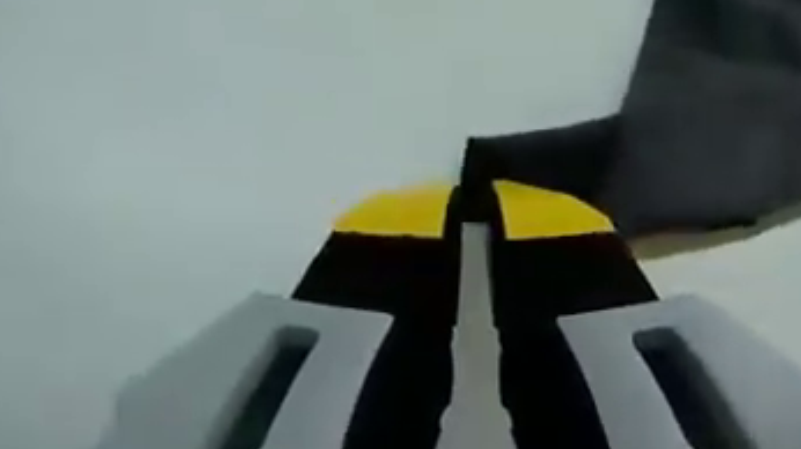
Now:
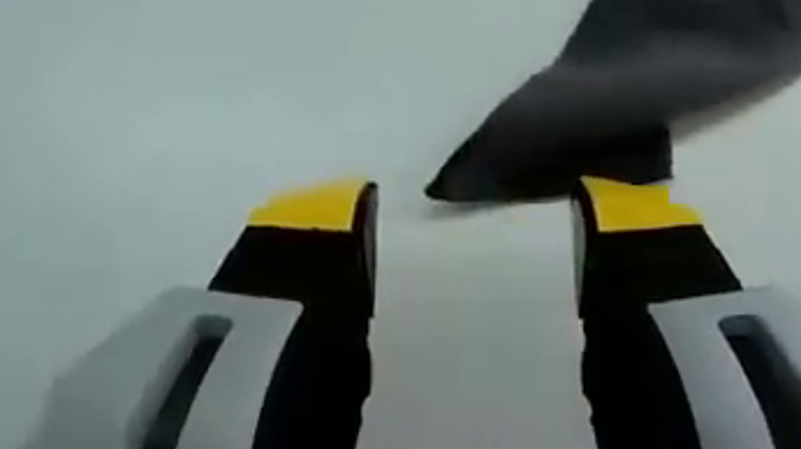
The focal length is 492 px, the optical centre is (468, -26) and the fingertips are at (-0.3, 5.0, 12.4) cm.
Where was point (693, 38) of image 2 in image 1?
[744, 94]
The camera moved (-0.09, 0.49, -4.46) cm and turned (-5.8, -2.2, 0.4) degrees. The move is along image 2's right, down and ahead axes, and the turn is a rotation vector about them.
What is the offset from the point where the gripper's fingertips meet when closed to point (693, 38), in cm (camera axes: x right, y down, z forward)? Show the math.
Match in image 1: (744, 94)
Lens distortion: too large to triangulate
Depth ≈ 18.6 cm
Right of the camera ≈ 9.2 cm
Down from the camera ≈ 2.6 cm
From the fingertips = (right, down, depth) − fingertips = (9.2, 2.6, 18.6) − (-0.3, 5.0, 12.4) = (9.5, -2.4, 6.2) cm
If I closed now, would that point be between the fingertips? no
